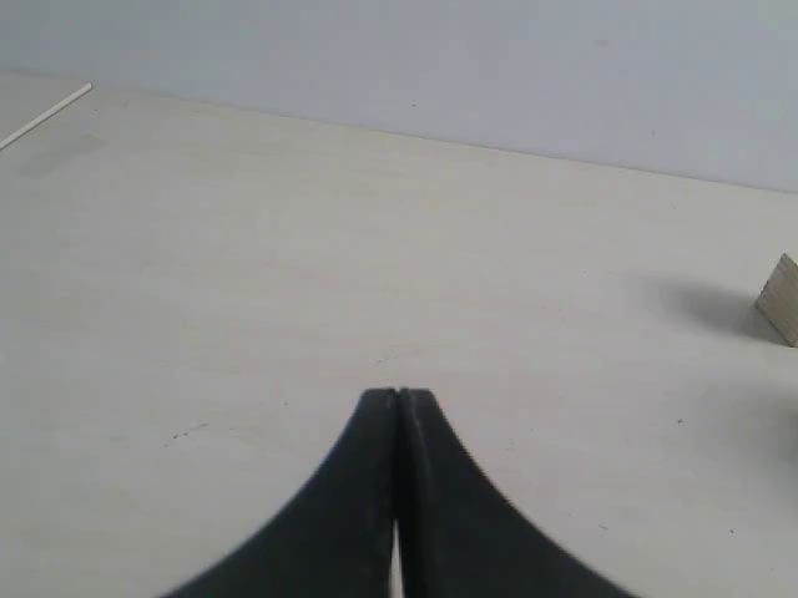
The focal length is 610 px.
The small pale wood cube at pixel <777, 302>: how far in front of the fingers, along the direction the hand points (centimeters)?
Something like 32.6 centimeters.
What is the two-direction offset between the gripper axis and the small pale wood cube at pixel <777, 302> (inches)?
Move the gripper 11.1 inches to the right and 4.4 inches down.
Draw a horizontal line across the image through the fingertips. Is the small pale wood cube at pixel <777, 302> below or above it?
In the image, the small pale wood cube at pixel <777, 302> is above the fingertips.
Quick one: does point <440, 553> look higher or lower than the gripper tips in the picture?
In the picture, point <440, 553> appears lower than the gripper tips.
